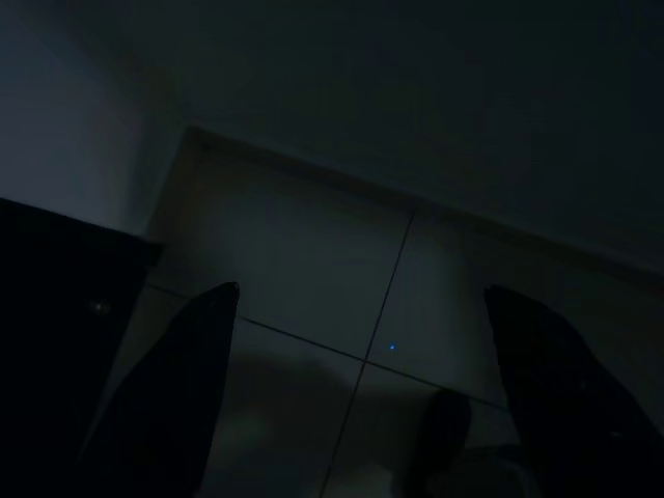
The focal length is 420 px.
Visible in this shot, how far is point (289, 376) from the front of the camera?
646mm

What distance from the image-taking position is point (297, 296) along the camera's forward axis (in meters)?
0.67

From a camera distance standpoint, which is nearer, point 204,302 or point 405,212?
point 204,302

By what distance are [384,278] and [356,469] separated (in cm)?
29.7

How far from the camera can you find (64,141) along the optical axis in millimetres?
403

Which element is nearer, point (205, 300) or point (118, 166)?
point (205, 300)

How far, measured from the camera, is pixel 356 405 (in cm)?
63.6

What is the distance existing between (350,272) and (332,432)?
25.0 cm

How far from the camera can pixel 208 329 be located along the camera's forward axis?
8.8cm

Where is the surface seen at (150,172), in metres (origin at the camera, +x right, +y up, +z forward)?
(-0.265, 0.109, 0.589)

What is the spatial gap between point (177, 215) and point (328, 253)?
258 mm

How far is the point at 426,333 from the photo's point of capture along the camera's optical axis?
64.9cm

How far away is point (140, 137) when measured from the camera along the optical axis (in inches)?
21.20

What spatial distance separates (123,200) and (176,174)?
0.12m

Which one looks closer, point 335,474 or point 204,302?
point 204,302

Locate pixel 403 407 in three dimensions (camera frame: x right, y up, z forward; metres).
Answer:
(0.106, -0.246, 0.633)

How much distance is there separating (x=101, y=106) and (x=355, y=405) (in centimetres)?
52.9

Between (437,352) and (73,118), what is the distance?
568 mm

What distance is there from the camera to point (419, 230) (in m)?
0.67

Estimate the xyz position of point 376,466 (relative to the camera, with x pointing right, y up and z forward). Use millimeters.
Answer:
(63, -332, 620)

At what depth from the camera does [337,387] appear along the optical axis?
0.64m
